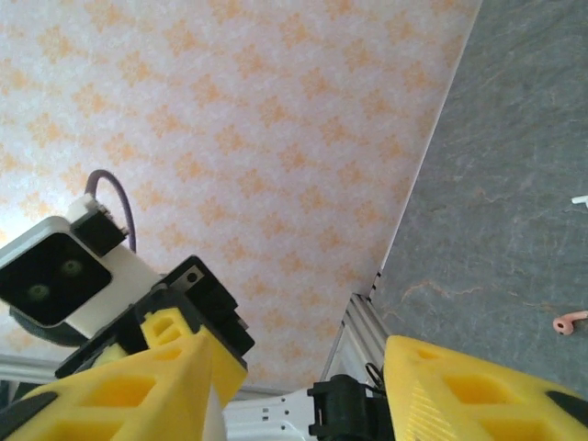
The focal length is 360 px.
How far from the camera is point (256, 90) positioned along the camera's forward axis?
2.145 ft

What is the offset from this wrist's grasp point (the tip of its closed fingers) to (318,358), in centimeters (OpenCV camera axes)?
(4.8, 29.9, 75.5)

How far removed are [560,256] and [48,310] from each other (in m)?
0.429

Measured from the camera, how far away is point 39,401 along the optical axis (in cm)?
6.2

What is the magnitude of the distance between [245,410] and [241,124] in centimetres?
47.3

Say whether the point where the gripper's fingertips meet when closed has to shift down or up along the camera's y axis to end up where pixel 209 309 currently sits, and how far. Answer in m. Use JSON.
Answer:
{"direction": "down", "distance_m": 0.022}

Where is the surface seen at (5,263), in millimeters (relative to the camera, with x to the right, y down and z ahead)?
(-133, 21, 162)

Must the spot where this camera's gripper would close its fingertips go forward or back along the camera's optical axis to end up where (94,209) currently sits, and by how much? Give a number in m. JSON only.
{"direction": "forward", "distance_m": 0.099}

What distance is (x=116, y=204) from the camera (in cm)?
66.2

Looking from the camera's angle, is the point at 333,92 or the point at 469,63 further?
the point at 333,92

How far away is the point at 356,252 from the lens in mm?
783

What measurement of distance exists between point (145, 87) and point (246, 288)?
43.2cm

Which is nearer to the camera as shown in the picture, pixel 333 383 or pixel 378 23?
pixel 333 383

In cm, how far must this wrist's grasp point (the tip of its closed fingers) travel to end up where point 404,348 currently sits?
2.7

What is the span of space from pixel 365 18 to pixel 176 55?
0.343 m

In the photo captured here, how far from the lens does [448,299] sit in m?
0.501

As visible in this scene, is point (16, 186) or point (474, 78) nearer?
point (474, 78)

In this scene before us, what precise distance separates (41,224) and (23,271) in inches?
0.94

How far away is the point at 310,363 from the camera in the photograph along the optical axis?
84.8 cm

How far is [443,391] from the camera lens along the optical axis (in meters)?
0.064

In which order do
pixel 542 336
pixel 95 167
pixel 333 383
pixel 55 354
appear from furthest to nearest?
pixel 55 354 > pixel 95 167 > pixel 333 383 > pixel 542 336

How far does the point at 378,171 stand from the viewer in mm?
736

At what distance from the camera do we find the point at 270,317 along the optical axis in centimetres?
79.5

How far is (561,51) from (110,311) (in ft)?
1.722

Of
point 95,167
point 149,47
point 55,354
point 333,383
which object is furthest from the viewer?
point 55,354

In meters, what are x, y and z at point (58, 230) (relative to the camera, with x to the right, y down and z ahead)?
(-0.114, 0.006, 0.170)

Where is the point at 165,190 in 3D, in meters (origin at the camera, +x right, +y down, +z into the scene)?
(-0.249, -0.051, 0.678)
